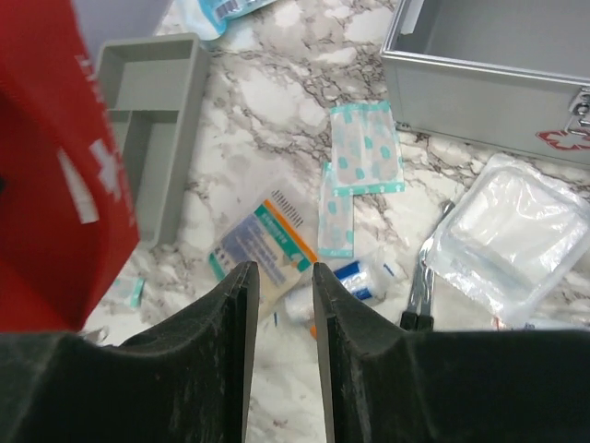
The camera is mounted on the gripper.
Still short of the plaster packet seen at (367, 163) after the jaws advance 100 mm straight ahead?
Yes
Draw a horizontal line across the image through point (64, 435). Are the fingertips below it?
No
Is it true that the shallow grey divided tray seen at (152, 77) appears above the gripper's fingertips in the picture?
Yes
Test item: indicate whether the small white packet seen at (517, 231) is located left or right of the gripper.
Right
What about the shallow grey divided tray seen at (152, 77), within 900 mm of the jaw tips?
Yes
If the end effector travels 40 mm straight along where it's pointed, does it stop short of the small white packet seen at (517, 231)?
Yes
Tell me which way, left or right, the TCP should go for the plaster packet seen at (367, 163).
Right
